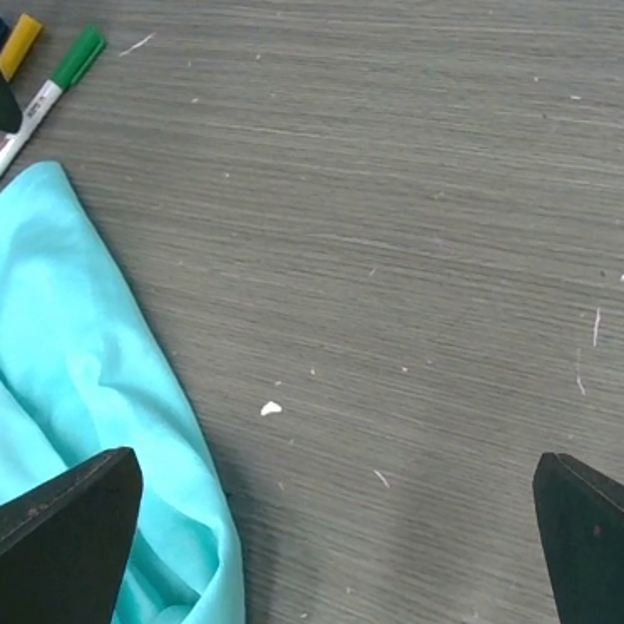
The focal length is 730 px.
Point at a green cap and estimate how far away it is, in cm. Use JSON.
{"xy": [91, 42], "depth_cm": 42.5}
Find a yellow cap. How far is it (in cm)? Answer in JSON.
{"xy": [27, 29], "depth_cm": 43.9}
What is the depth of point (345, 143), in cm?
36.7
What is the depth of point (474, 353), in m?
0.324
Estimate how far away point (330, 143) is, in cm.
37.0
